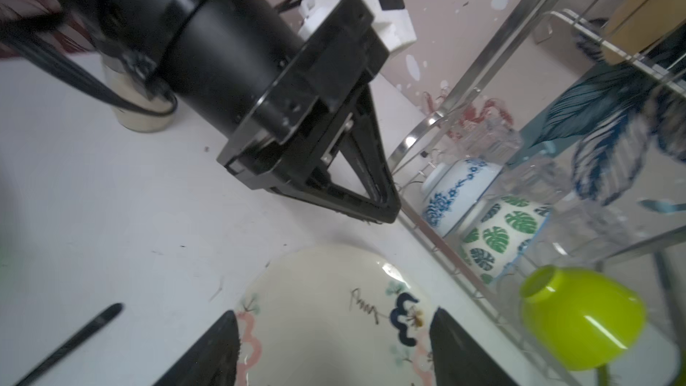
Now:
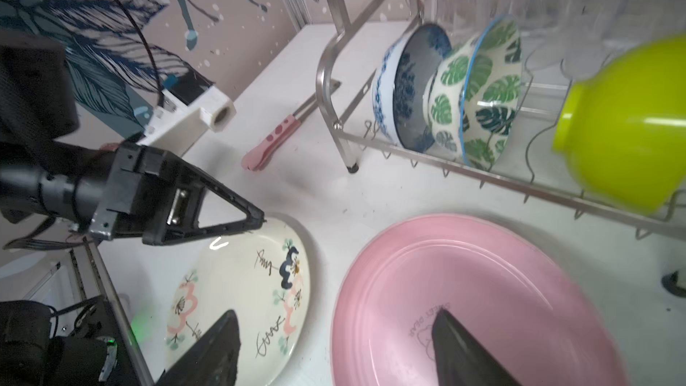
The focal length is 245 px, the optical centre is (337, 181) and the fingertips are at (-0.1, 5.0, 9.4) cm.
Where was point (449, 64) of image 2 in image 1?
[514, 211]
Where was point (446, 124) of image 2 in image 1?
[495, 250]
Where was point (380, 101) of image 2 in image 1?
[453, 197]
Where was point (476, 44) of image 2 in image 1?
[544, 217]
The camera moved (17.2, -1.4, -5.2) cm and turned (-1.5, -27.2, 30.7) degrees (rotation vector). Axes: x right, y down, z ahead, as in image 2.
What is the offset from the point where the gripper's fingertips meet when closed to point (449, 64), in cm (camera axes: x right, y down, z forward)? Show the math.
Same point in image 1: (514, 211)
Lens distortion: small
Without the rotation = (514, 211) rotated by (1.5, 27.2, -30.7) degrees = (789, 10)
Shift in x = 789 - 449 = 340 px
Pixels from centre = 789 - 337 = 452 px
Depth = (focal length * move right - pixels from centre * move ahead) / shift = (245 * 17.2 - 452 * (-5.2)) / 340 = (4214 - (-2350.4)) / 340 = 6564.4 / 340 = 19.3 cm
Right of the camera ~ 8.9 cm
Down from the camera ~ -8.7 cm
Offset = (right, down, depth) - fingertips = (8.9, -8.7, 19.3) - (-0.1, 5.0, 9.4) = (9.0, -13.7, 9.9) cm
Is that point where the fingertips would close? no
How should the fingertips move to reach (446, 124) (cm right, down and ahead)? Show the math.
Same point in image 1: (495, 250)
Lens distortion: small
Without the rotation = (495, 250) rotated by (1.5, 27.2, -30.7) degrees = (783, 90)
Shift in x = 783 - 446 = 337 px
Pixels from centre = 783 - 337 = 446 px
Depth = (focal length * move right - pixels from centre * move ahead) / shift = (245 * 17.2 - 446 * (-5.2)) / 337 = (4214 - (-2319.2)) / 337 = 6533.2 / 337 = 19.4 cm
Right of the camera ~ 8.7 cm
Down from the camera ~ -4.3 cm
Offset = (right, down, depth) - fingertips = (8.7, -4.3, 19.4) - (-0.1, 5.0, 9.4) = (8.8, -9.3, 10.0) cm
Is that point where the fingertips would close? no
